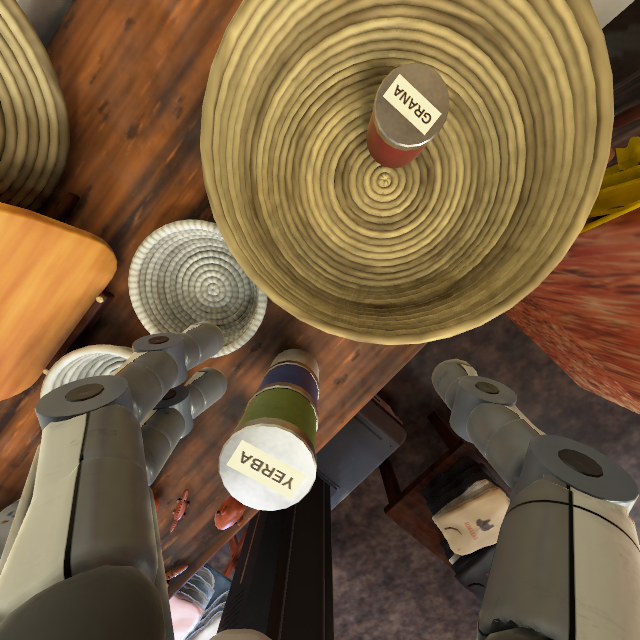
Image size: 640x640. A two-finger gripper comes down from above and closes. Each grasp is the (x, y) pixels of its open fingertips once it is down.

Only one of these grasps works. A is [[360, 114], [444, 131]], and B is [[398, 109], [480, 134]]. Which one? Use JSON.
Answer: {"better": "A", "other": "finger_hits_object"}

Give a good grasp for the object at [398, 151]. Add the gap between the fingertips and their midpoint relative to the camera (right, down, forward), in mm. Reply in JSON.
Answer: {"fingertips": [[363, 100], [440, 146]], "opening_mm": 88, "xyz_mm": [82, -196, 272]}

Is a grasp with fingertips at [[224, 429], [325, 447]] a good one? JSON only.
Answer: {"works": true}

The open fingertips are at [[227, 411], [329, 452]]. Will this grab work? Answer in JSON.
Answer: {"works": true}

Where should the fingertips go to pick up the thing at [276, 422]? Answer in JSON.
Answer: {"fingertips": [[219, 426], [329, 456]]}

